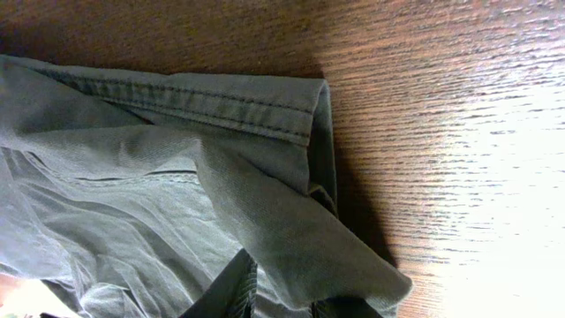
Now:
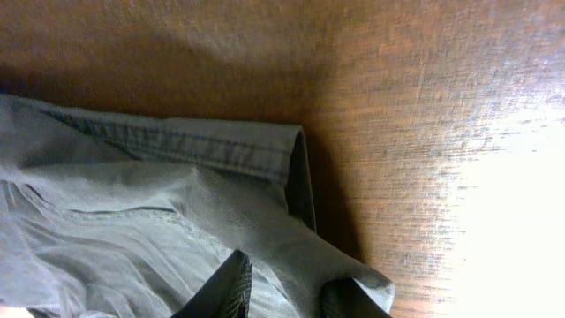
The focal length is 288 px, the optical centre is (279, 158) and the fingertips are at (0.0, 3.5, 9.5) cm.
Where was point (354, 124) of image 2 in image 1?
[371, 62]
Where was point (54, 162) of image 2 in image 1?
[53, 128]
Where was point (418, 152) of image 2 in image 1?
[446, 91]
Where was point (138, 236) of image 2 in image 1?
[147, 204]
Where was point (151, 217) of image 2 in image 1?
[161, 181]
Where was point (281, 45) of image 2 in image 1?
out of view
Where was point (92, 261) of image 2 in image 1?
[101, 232]
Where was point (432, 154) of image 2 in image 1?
[462, 92]
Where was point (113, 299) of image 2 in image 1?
[123, 271]
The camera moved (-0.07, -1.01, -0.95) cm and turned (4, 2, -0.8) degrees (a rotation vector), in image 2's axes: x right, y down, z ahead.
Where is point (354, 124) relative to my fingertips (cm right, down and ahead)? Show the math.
Same point in image 1: (371, 62)
Lens distortion: small
Corrected for the turn = (371, 62) rotated by (-4, -2, 0.8) degrees = (359, 86)
Parallax in y = 86 − 124 = -38 px
Pixels from centre = 86 − 158 = -72 px
Depth = (focal length × move down − pixels from centre × move ahead) ÷ parallax = (288 × (-1.01) − (-72) × (-0.95)) ÷ (-38) = (-290.88 − 68.4) ÷ (-38) = -359.28 ÷ (-38) = 9.5 cm
Right of the camera = (x − centre x) × depth ÷ focal length = (354 − 279) × 9.5 ÷ 288 = 2.5 cm
Down from the camera = (y − centre y) × depth ÷ focal length = (124 − 158) × 9.5 ÷ 288 = -1.1 cm
From the fingertips = (right, down, depth) − fingertips = (2.5, -1.1, 9.5) − (0.0, 3.5, 9.5) = (2.5, -4.6, 0.0) cm
Between the fingers? no
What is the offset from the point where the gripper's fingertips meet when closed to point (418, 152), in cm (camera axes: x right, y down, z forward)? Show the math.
Same point in image 1: (446, 91)
Lens distortion: small
Corrected for the turn = (446, 91) rotated by (-4, -2, 0.8) degrees = (431, 115)
Parallax in y = 115 − 152 = -37 px
Pixels from centre = 115 − 158 = -43 px
Depth = (focal length × move down − pixels from centre × move ahead) ÷ parallax = (288 × (-1.01) − (-43) × (-0.95)) ÷ (-37) = (-290.88 − 40.85) ÷ (-37) = -331.73 ÷ (-37) = 9.0 cm
Right of the camera = (x − centre x) × depth ÷ focal length = (418 − 279) × 9.0 ÷ 288 = 4.3 cm
Down from the camera = (y − centre y) × depth ÷ focal length = (152 − 158) × 9.0 ÷ 288 = -0.2 cm
From the fingertips = (right, down, depth) − fingertips = (4.3, -0.2, 9.0) − (0.0, 3.5, 9.5) = (4.3, -3.7, -0.5) cm
Between the fingers? no
